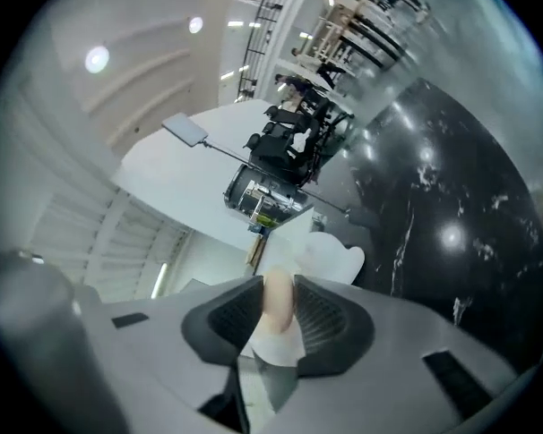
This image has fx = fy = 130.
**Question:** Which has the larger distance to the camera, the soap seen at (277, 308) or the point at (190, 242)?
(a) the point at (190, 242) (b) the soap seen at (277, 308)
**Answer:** a

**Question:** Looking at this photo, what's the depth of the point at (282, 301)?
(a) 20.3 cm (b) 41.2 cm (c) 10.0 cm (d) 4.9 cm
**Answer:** c

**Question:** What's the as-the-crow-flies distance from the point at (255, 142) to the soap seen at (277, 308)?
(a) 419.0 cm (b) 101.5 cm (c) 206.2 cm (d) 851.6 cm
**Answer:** c

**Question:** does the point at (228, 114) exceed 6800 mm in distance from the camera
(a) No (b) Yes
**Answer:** a

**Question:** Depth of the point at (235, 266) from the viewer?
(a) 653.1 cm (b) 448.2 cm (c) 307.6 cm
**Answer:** b

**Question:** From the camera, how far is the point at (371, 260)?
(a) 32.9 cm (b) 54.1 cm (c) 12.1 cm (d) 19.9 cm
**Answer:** c

